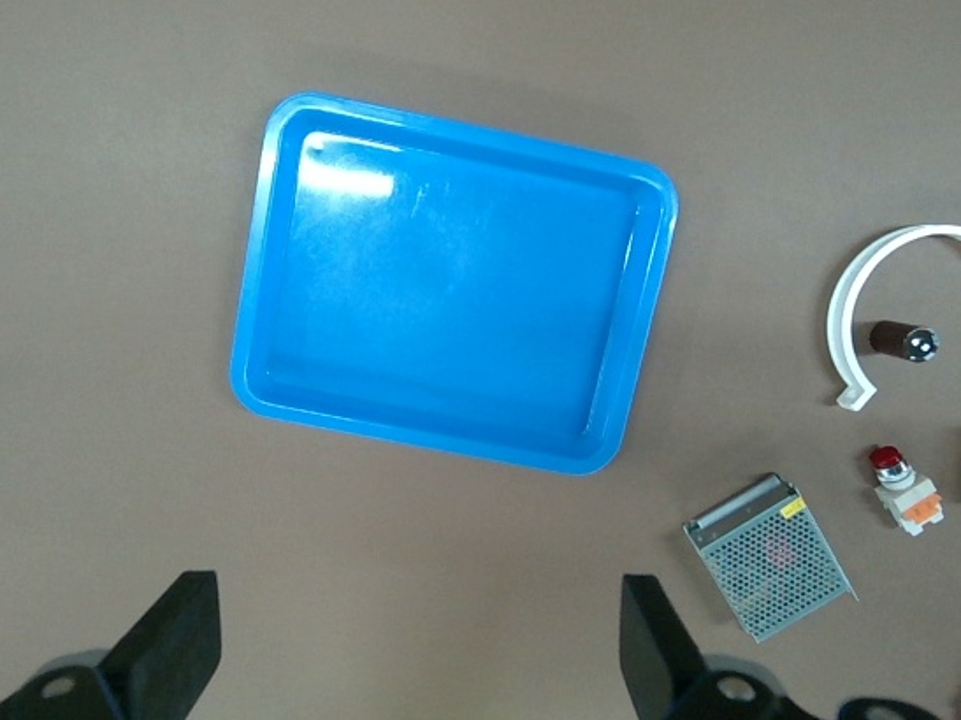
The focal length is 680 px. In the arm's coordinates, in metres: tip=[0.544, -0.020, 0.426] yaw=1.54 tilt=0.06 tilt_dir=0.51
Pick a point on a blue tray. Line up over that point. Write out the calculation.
Blue tray: at (448, 276)
Where the gripper would land: (435, 357)
Gap right in the image ~ 0.014 m
Gap up in the image ~ 0.069 m
Image right, in the arm's axes = (cos(yaw), sin(yaw)) = (cos(1.54), sin(1.54)) = (0.031, 1.000)
Image up, in the arm's axes = (-sin(yaw), cos(yaw)) = (-1.000, 0.031)
Move = gap right * image right + gap up * image up = 0.014 * (0.031, 1.000) + 0.069 * (-1.000, 0.031) = (-0.069, 0.016) m
New position = tip + move = (0.544, -0.020) + (-0.069, 0.016) = (0.475, -0.004) m
Distance to move = sqrt((-0.069)**2 + 0.016**2) = 0.071 m
Lined up before the move (within 0.02 m)? 0.071 >= 0.02, so no
